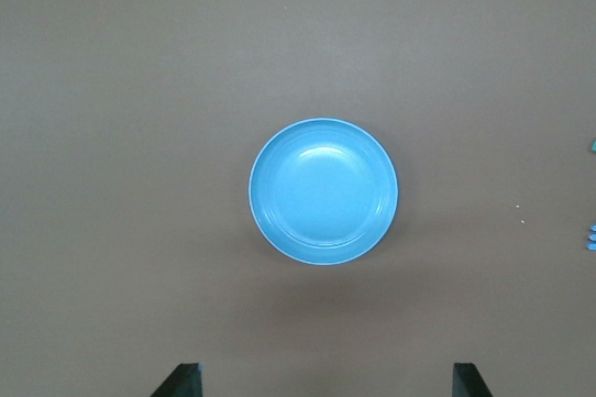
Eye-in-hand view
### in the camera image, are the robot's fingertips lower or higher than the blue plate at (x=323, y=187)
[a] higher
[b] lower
b

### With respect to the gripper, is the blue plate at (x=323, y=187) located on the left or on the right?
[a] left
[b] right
a

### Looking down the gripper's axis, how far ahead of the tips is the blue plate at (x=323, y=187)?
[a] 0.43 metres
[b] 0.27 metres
a

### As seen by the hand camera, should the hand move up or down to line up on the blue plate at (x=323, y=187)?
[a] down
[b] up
b

